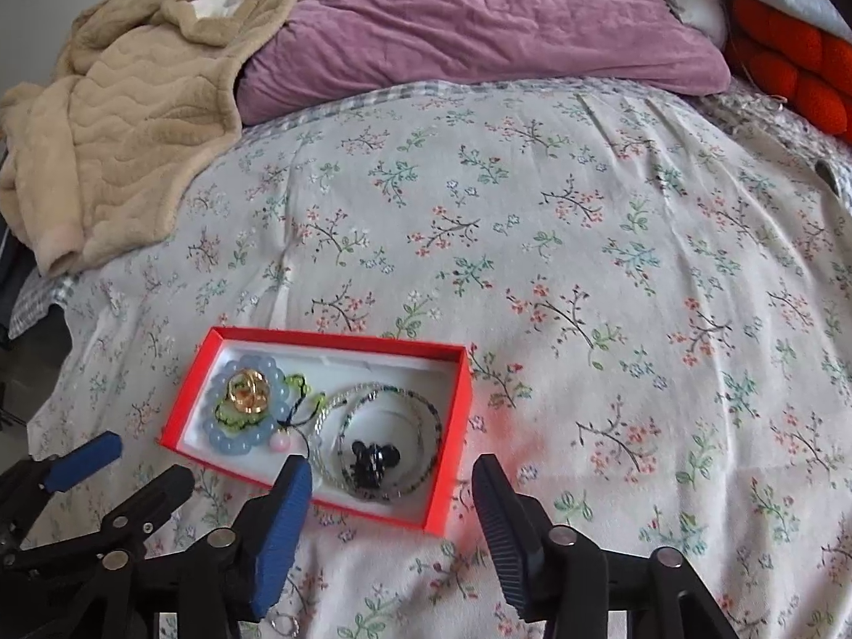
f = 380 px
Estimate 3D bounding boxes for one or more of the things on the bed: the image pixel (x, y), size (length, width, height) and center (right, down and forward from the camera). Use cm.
1. red box: [439, 493], [18.8, 9.9, 5.1], [-6.9, 5.8, 21.2] cm

